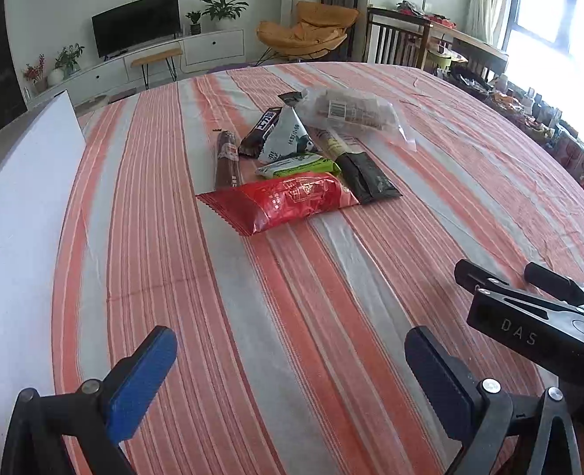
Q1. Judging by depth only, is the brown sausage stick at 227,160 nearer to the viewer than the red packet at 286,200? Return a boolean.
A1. False

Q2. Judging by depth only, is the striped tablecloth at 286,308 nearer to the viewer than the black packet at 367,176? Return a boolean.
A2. True

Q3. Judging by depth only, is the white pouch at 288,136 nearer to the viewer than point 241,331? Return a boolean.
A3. False

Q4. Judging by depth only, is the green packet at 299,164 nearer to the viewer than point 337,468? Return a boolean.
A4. False

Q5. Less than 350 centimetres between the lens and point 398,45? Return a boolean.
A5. True

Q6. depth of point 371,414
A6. ~0.119 metres.

